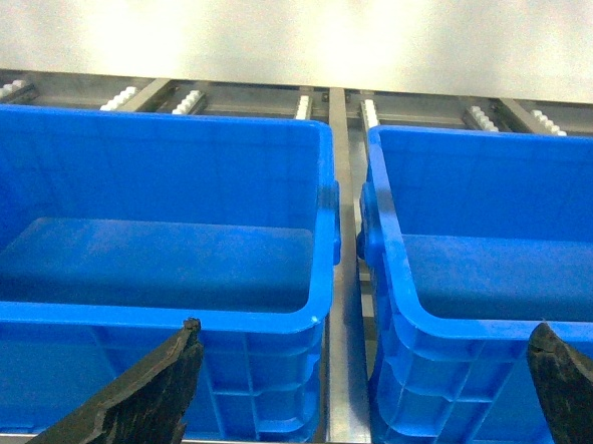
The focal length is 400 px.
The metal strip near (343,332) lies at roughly 41.6 centimeters from the camera.
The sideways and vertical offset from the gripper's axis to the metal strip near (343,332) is 0.6 centimeters to the right and 21.1 centimeters down.
